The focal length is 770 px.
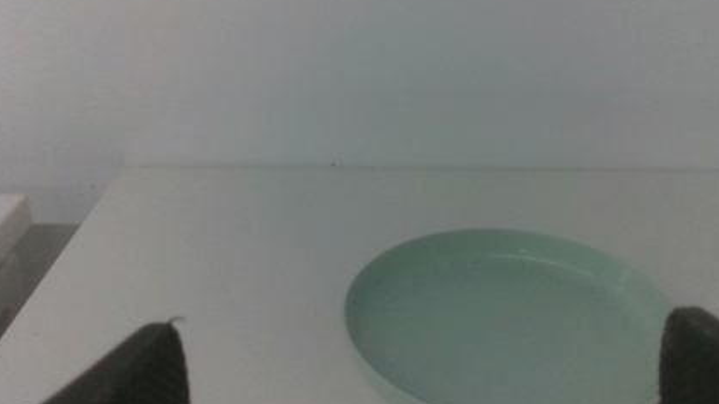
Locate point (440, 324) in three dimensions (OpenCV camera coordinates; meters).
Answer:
(0.047, 0.071, 0.448)

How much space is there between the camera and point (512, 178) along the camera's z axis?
24.74 inches

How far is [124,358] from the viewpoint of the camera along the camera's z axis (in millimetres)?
106

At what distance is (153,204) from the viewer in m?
0.593

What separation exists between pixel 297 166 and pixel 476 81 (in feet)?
0.542

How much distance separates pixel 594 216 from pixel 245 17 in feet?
0.996

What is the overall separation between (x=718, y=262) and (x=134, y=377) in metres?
0.486

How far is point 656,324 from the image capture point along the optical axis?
17.29 inches

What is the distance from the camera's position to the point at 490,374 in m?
0.408

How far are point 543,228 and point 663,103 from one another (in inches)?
6.41

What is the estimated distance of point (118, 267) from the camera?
1.677 ft

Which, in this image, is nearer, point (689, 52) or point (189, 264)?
point (189, 264)

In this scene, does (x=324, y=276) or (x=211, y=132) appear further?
(x=211, y=132)

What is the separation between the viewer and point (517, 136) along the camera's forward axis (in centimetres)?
63.3

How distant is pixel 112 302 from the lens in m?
0.475

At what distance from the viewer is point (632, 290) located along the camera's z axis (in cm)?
46.4

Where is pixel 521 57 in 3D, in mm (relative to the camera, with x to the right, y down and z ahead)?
(127, -114, 601)

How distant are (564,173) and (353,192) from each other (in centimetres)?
17.8

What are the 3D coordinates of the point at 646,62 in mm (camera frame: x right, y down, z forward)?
(226, -110, 601)

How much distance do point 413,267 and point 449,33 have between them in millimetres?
202

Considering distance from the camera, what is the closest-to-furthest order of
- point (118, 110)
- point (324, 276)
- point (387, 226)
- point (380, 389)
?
point (380, 389) → point (324, 276) → point (387, 226) → point (118, 110)

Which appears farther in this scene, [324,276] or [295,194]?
[295,194]

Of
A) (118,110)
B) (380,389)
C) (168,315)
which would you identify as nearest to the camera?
(380,389)
